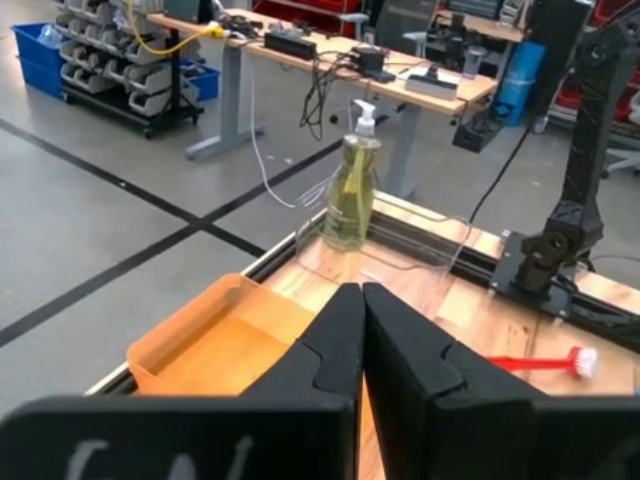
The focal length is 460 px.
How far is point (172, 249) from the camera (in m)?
2.094
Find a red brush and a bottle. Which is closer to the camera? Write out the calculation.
Red brush: at (580, 363), depth: about 61.9 cm
Bottle: at (352, 196), depth: about 73.1 cm
Comparison: 61.9 < 73.1
Closer: red brush
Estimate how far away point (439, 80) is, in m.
2.025
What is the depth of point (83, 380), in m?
1.477
